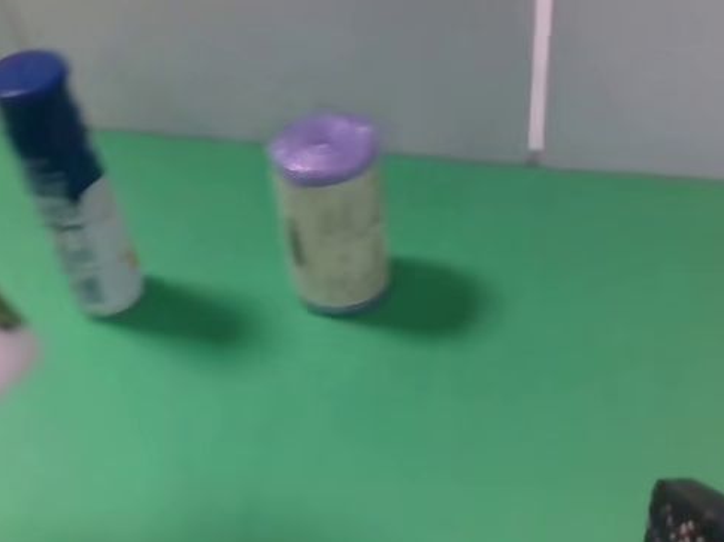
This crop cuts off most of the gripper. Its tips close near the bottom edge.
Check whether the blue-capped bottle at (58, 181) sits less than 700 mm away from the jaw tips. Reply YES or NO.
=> YES
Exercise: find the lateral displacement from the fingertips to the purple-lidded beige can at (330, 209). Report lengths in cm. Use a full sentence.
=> The off-center distance of the purple-lidded beige can at (330, 209) from the gripper centerline is 4 cm to the right.
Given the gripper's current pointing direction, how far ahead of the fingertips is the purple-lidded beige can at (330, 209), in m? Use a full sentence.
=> Counting only the direction the gripper points, the purple-lidded beige can at (330, 209) is ahead of the jaw tips by 0.38 m.
